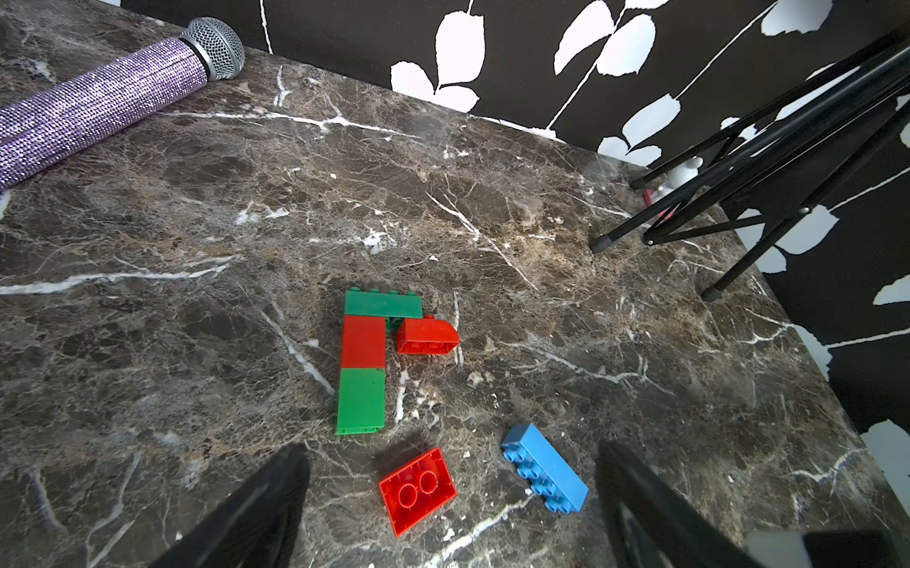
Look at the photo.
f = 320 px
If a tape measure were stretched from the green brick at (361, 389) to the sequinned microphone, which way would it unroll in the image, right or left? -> Left.
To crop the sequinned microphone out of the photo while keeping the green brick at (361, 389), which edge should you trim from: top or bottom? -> Top.
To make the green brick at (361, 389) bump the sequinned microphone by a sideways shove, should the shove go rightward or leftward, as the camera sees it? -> Leftward.
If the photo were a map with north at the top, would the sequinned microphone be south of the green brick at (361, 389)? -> No.
